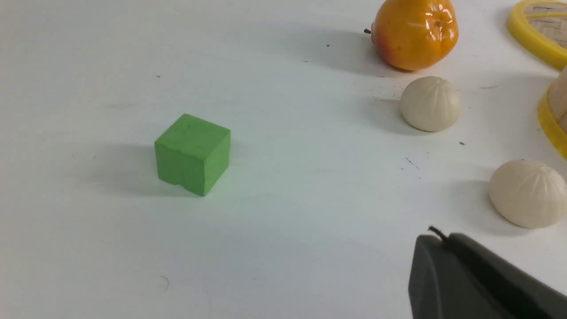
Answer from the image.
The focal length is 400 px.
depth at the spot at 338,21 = 48.1 cm.
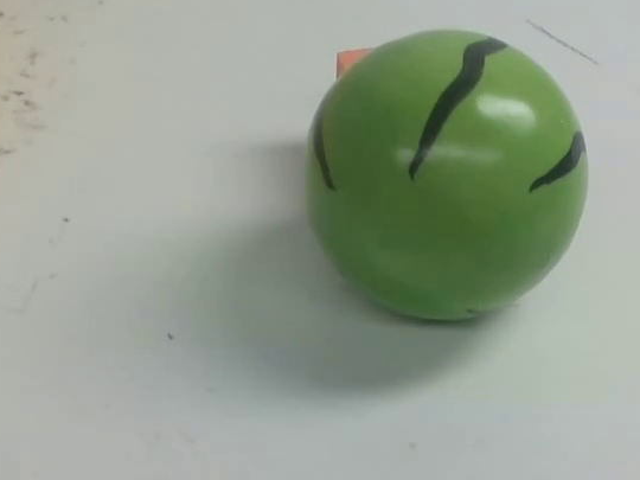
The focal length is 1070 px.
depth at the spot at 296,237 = 32.5 cm.
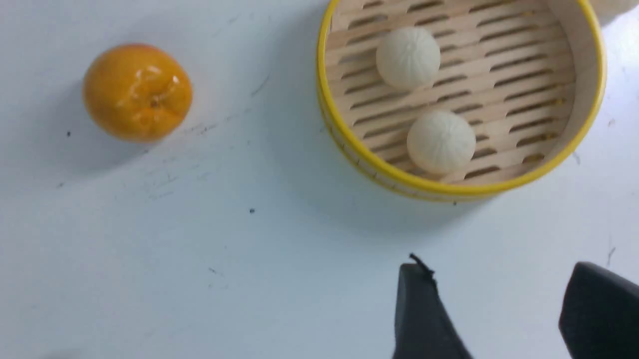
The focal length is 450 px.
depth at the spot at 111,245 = 39.2 cm.
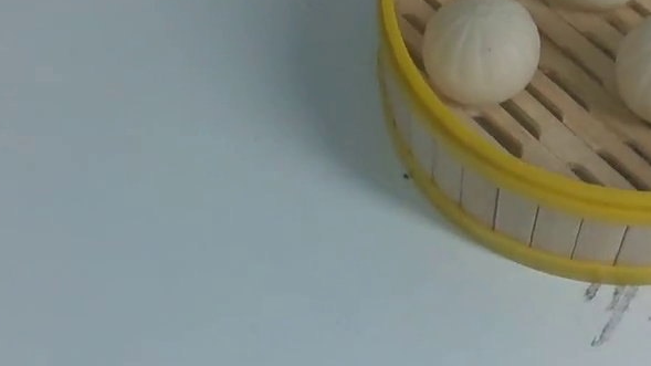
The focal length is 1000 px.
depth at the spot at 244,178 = 48.0 cm.
